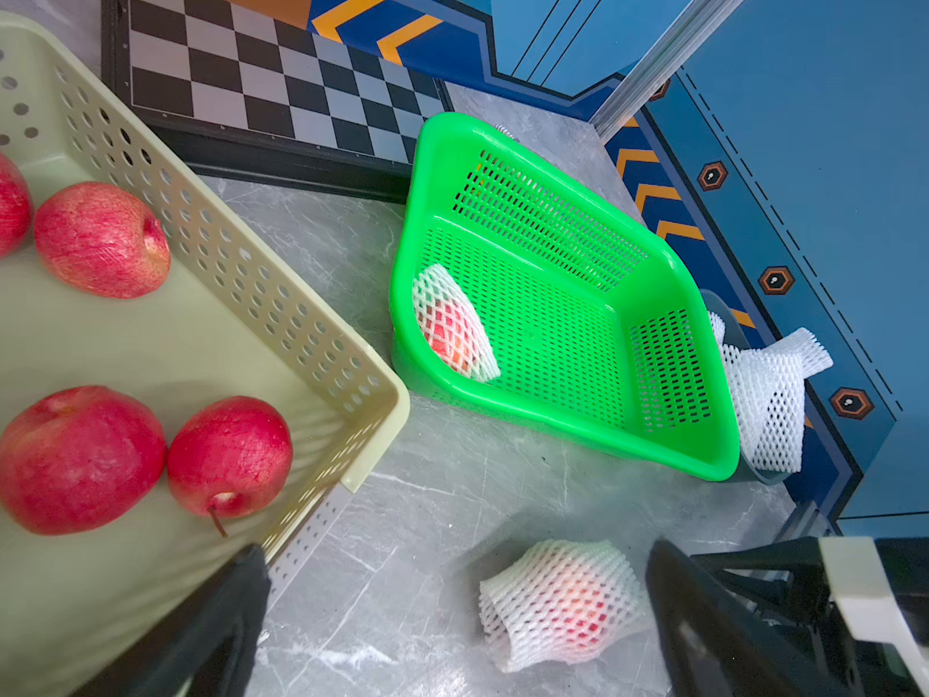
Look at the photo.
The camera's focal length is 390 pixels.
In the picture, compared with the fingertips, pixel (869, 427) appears higher.
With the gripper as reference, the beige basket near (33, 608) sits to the left.
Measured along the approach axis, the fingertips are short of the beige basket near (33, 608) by 4.9 cm.
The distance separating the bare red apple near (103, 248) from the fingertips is 24.7 cm.
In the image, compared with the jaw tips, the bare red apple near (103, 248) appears higher.
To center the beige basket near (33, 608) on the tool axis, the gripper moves 20.2 cm left and 10.1 cm down.
